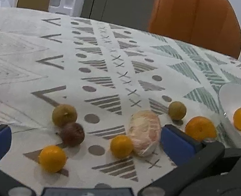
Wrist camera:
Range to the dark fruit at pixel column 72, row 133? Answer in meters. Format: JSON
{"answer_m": 0.220}
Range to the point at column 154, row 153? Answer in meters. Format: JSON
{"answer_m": 0.260}
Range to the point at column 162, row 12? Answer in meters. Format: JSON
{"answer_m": 0.729}
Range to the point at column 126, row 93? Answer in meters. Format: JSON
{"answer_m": 0.318}
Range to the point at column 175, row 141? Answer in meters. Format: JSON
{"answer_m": 0.123}
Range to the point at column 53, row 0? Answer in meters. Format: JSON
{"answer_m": 1.546}
